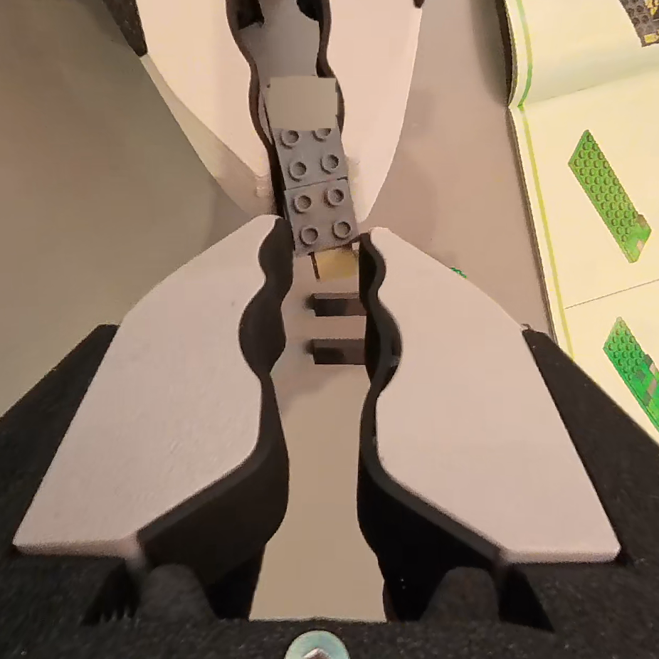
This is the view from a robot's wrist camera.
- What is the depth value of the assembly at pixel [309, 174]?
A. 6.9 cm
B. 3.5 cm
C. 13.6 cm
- C
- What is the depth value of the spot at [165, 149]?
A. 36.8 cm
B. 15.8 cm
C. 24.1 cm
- C
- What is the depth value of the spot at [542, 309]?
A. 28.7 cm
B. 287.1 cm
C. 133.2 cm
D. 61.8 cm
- A
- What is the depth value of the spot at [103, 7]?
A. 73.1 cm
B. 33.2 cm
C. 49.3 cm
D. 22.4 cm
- D
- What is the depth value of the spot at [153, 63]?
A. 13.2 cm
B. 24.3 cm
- A
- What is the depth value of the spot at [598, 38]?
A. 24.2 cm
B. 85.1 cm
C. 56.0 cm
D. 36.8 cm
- A
